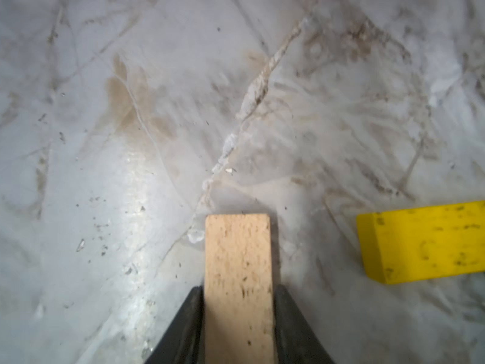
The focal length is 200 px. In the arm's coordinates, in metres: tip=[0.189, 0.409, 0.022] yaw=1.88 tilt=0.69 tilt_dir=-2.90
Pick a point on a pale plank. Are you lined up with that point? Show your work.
Pale plank: pixel (238, 252)
Where the gripper would land, going straight down: (240, 297)
Error right in the picture ≈ -0.001 m
Error up in the picture ≈ 0.020 m
Picture right, in the arm's axes = (cos(yaw), sin(yaw)) = (cos(1.88), sin(1.88)) = (-0.304, 0.953)
Picture up, in the arm's axes = (-sin(yaw), cos(yaw)) = (-0.953, -0.304)
Move = error right · picture right + error up · picture up = -0.001 · (-0.304, 0.953) + 0.020 · (-0.953, -0.304) = (-0.019, -0.007) m
New position = tip + move = (0.189, 0.409) + (-0.019, -0.007) = (0.170, 0.402) m
Length of the move = √((-0.019)² + (-0.007)²) = 0.02025 m
Lined up (within 0.02 m)? 0.02025 ≥ 0.02, so no
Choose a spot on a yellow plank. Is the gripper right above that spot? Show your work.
Yellow plank: pixel (444, 240)
Where the gripper would land, going straight down: (240, 297)
Error right in the picture ≈ 0.093 m
Error up in the picture ≈ 0.026 m
Picture right, in the arm's axes = (cos(yaw), sin(yaw)) = (cos(1.88), sin(1.88)) = (-0.304, 0.953)
Picture up, in the arm's axes = (-sin(yaw), cos(yaw)) = (-0.953, -0.304)
Move = error right · picture right + error up · picture up = 0.093 · (-0.304, 0.953) + 0.026 · (-0.953, -0.304) = (-0.053, 0.081) m
New position = tip + move = (0.189, 0.409) + (-0.053, 0.081) = (0.136, 0.490) m
Length of the move = √((-0.053)² + 0.081²) = 0.097 m
Lined up (within 0.02 m)? 0.097 ≥ 0.02, so no
